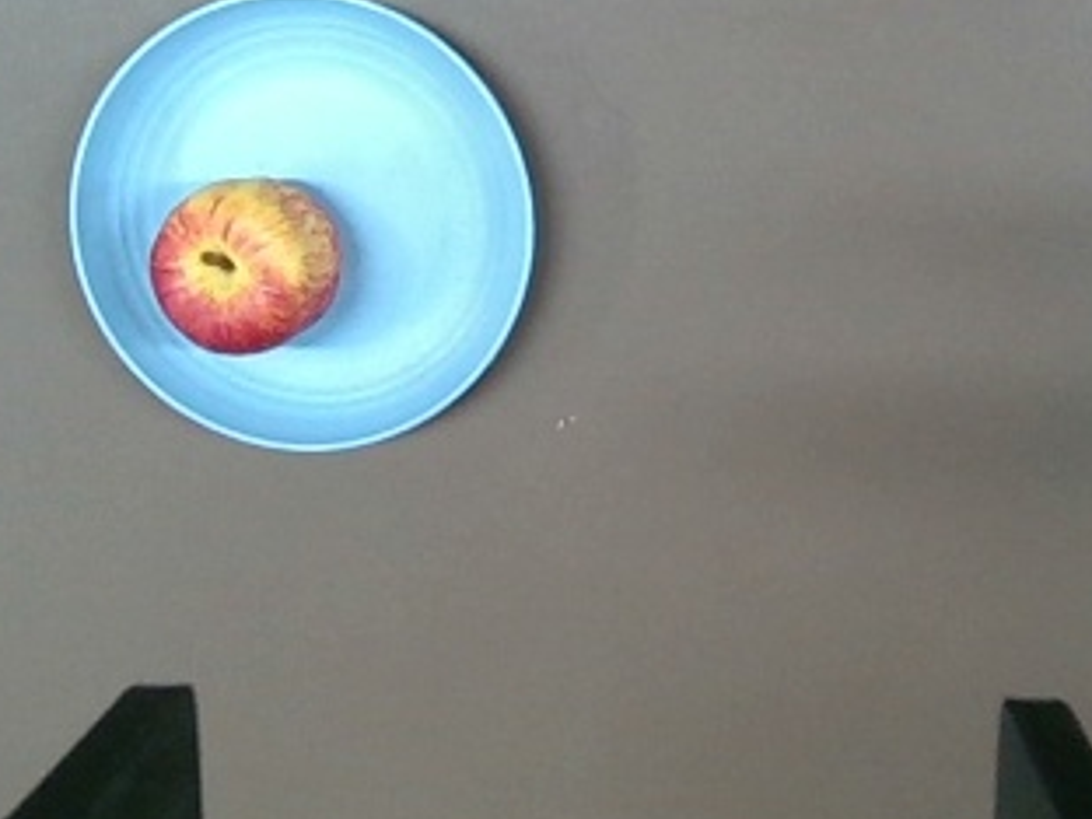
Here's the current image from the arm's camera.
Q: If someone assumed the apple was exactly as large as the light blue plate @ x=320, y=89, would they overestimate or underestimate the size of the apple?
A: overestimate
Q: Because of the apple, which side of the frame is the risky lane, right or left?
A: left
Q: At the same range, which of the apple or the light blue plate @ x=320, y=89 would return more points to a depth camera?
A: the light blue plate
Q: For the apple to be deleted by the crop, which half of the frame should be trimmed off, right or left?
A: left
